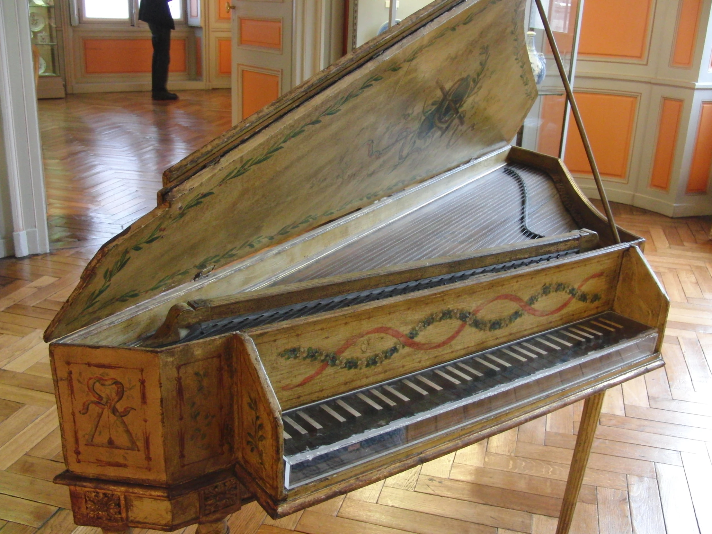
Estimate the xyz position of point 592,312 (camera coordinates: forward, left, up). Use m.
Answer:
(1.75, -0.60, -0.11)

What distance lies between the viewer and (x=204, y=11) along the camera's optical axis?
9617 mm

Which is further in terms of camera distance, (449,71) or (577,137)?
(577,137)

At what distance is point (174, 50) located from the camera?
9.77 metres

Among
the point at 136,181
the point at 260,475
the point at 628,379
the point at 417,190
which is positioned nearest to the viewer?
the point at 260,475

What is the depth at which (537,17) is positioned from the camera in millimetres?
4234

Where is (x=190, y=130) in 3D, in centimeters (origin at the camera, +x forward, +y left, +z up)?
(695, 165, 136)

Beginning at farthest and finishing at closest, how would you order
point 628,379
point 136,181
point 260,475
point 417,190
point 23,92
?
point 136,181
point 23,92
point 417,190
point 628,379
point 260,475

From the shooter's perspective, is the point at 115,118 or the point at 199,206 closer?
the point at 199,206

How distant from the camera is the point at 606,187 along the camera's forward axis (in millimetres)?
5387

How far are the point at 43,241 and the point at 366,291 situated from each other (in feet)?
9.57

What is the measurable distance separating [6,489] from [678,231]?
429 cm

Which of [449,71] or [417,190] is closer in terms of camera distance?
[449,71]

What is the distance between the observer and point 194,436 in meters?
1.13

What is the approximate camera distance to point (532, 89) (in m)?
2.13

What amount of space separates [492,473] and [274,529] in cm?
75

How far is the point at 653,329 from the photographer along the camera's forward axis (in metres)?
1.68

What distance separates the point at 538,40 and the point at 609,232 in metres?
2.60

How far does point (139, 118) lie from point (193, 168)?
6850 millimetres

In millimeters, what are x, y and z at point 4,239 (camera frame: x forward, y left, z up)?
(3760, 1898, 147)

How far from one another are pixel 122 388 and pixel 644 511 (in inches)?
67.5

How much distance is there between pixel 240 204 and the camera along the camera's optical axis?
137 cm

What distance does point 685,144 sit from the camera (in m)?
4.89
